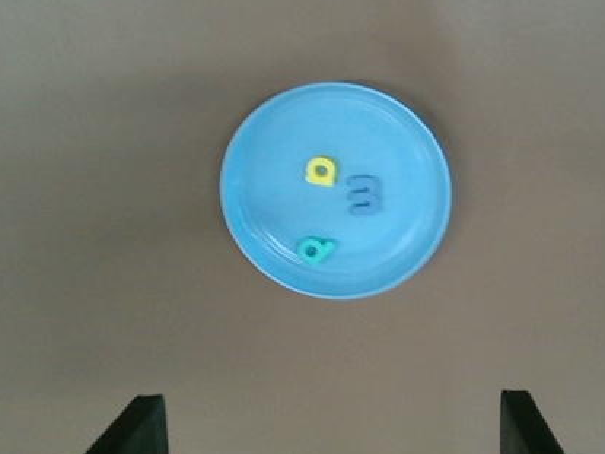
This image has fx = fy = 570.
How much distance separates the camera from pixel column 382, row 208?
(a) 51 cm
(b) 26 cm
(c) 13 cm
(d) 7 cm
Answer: a
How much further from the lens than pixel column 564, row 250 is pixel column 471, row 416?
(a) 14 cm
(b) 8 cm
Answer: b
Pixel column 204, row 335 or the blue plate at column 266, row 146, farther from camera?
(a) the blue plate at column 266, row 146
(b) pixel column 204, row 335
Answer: b
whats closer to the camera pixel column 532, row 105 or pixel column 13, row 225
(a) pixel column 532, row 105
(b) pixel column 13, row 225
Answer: a
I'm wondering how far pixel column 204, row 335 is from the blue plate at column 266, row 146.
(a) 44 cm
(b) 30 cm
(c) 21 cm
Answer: c
